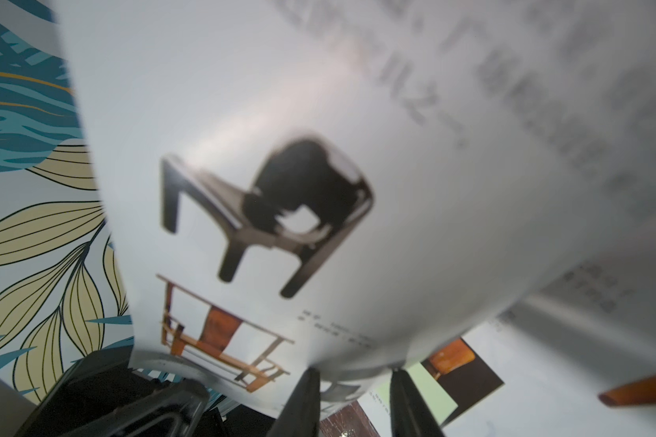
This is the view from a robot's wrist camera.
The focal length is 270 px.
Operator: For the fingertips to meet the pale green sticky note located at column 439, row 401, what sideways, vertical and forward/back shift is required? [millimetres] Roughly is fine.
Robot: The fingertips need to go 44 mm right, 47 mm down and 24 mm forward.
